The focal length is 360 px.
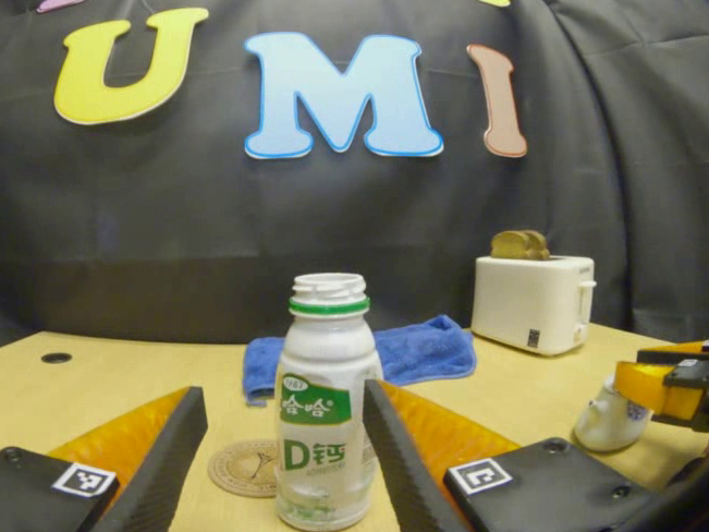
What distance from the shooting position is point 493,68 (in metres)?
0.661

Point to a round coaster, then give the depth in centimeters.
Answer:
(243, 470), 22.2 centimeters

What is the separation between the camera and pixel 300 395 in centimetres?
14.1

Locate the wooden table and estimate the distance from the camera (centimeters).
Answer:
(14,397), 23.4 centimeters

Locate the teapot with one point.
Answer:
(602, 418)

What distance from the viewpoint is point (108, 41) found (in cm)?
42.3

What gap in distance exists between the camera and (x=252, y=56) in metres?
0.512

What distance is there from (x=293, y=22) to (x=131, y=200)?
0.500 metres

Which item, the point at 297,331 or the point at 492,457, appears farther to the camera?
the point at 297,331

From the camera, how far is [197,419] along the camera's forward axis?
0.123 meters

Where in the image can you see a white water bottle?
[325, 406]

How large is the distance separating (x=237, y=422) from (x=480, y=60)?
2.929ft

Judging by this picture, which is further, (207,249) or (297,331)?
(207,249)

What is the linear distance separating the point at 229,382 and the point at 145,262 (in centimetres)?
27.5

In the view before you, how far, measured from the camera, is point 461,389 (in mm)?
408

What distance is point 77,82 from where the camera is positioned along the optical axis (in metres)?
0.418

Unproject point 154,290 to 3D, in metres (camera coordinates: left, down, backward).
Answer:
(0.330, 0.052, -0.519)

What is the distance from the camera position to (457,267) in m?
0.656

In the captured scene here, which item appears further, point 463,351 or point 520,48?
point 520,48

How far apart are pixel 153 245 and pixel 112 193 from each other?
0.129m

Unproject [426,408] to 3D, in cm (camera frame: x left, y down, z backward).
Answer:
(-3.0, 6.1, -12.3)
